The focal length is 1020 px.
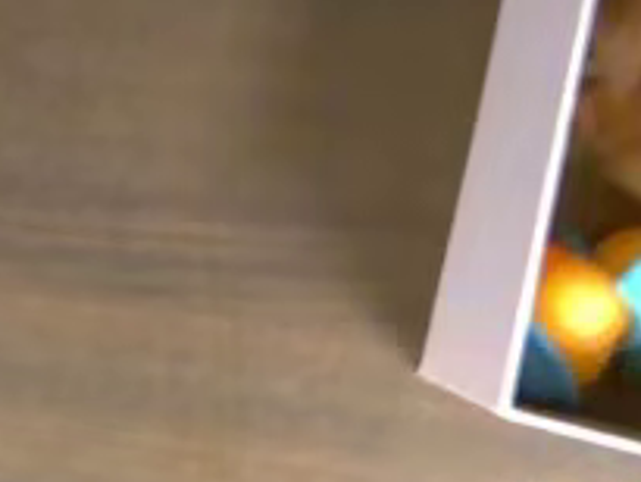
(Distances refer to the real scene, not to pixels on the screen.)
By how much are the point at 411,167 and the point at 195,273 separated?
0.096 m

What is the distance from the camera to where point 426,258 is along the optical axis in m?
0.415

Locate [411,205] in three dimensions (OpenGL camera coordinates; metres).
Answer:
(0.034, 0.015, -0.416)

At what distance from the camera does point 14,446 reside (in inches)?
15.41

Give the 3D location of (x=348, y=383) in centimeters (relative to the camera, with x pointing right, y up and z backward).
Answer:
(0.9, -5.5, -41.0)

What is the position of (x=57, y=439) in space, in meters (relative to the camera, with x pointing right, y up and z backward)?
(-0.104, -0.078, -0.394)

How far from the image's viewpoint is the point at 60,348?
1.296ft

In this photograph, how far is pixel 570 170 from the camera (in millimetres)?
420

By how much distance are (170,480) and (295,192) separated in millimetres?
124

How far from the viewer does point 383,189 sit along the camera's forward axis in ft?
1.360

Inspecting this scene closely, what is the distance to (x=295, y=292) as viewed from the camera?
0.408m

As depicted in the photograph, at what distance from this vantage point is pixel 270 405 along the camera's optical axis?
1.331ft

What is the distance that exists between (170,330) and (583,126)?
0.561 ft

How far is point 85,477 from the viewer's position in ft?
1.296

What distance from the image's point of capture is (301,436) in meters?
0.407

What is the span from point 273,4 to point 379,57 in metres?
0.048
